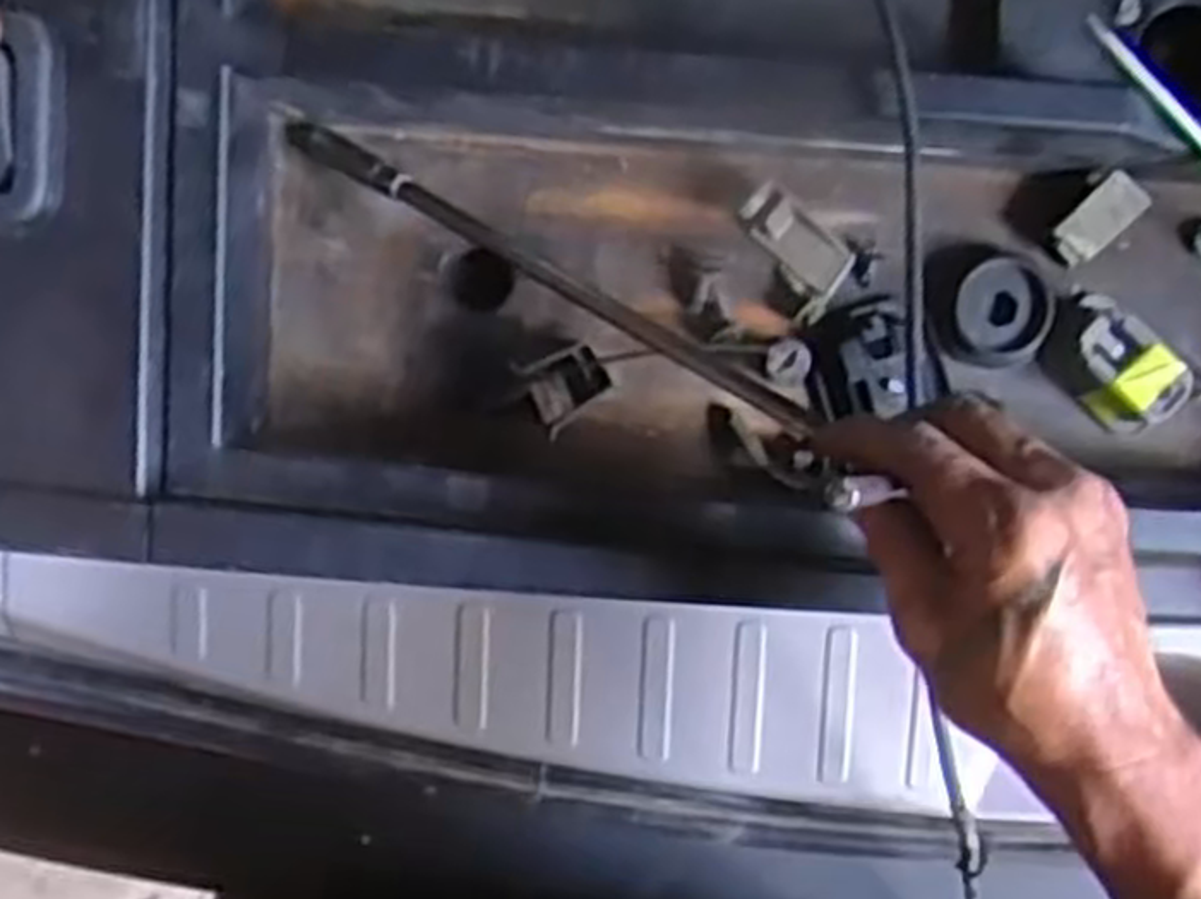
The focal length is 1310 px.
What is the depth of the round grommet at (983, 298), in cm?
58.0
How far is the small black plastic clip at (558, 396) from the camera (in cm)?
57.0
